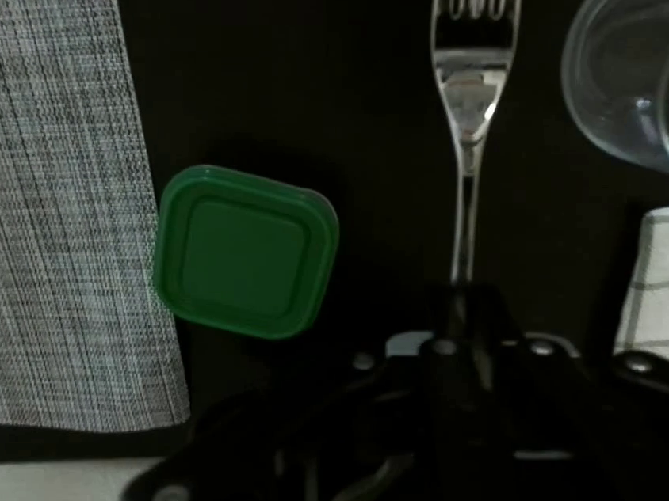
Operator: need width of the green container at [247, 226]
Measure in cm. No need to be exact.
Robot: 9 cm
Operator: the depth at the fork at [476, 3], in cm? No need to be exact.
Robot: 15 cm
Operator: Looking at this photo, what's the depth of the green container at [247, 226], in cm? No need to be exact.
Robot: 29 cm
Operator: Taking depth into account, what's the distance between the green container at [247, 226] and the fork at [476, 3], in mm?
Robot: 171 mm
